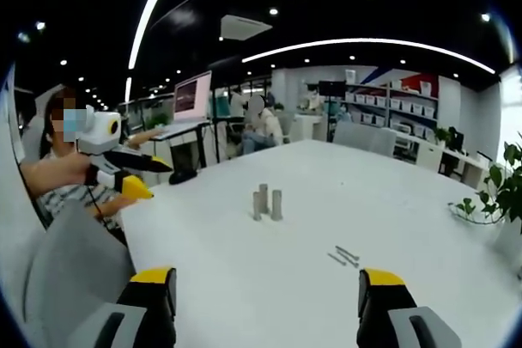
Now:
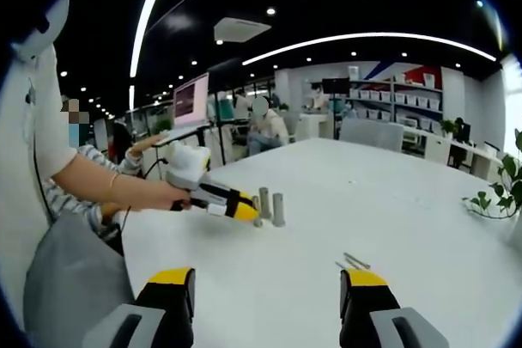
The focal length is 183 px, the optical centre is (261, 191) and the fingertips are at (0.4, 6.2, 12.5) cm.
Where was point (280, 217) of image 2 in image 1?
[278, 212]
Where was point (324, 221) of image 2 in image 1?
[318, 217]
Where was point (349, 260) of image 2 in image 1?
[341, 253]
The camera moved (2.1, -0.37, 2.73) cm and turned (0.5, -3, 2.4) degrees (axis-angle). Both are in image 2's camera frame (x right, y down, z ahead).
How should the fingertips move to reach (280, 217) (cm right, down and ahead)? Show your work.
Match in image 1: (278, 212)
Lens distortion: small
Corrected for the turn = (278, 212) rotated by (-0.5, 3, -2.4) degrees = (289, 213)
Parallax in x = 289 − 280 = 9 px, too small to triangulate
Depth by eye ≈ 34.7 cm
Right of the camera ≈ 3.6 cm
Down from the camera ≈ 5.1 cm
From the fingertips = (right, down, depth) − fingertips = (3.6, 5.1, 34.7) − (0.4, 6.2, 12.5) = (3.2, -1.1, 22.2) cm
Would the fingertips close on that exact spot? no
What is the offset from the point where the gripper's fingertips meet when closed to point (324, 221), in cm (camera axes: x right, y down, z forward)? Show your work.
Match in image 1: (318, 217)
Lens distortion: small
Corrected for the turn = (318, 217) rotated by (-0.5, 3, -2.4) degrees = (330, 216)
Parallax in x = 330 − 324 = 6 px, too small to triangulate
Depth by eye ≈ 35.0 cm
Right of the camera ≈ 12.7 cm
Down from the camera ≈ 6.0 cm
From the fingertips = (right, down, depth) − fingertips = (12.7, 6.0, 35.0) − (0.4, 6.2, 12.5) = (12.3, -0.2, 22.5) cm
Would the fingertips close on that exact spot? no
